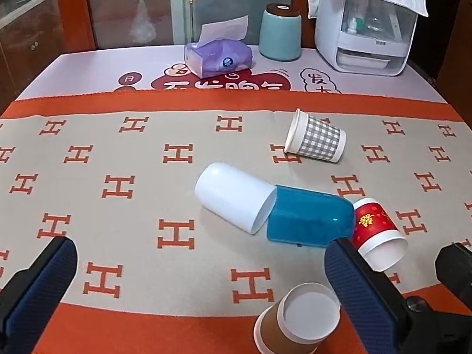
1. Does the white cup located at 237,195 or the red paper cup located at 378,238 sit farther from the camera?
The white cup
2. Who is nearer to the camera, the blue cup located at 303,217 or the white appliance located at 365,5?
The blue cup
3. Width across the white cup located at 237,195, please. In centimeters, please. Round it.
6 centimeters
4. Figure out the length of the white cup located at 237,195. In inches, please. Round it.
4 inches
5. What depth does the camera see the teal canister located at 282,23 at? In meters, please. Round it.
0.64 meters
